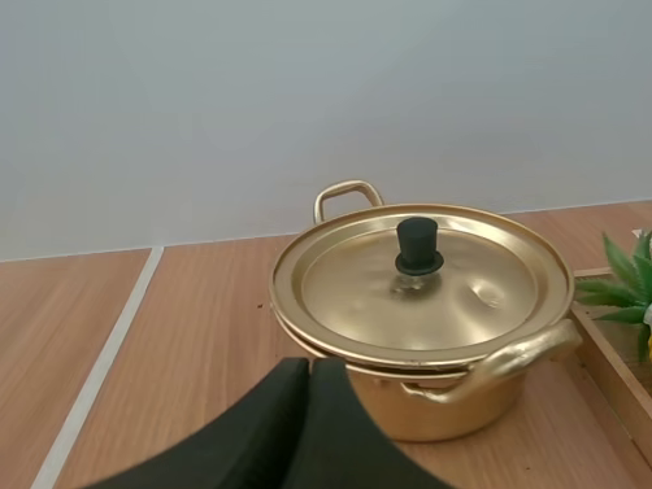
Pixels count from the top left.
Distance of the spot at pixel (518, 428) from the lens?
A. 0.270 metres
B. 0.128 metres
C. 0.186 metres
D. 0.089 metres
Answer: A
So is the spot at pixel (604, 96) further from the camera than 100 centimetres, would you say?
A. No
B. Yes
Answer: A
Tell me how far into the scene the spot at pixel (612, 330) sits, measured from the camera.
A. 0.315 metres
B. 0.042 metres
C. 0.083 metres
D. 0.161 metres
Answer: A
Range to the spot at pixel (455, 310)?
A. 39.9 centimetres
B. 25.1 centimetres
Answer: B
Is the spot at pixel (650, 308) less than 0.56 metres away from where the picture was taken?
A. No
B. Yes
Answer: B
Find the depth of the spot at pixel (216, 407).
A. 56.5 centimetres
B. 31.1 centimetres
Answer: B
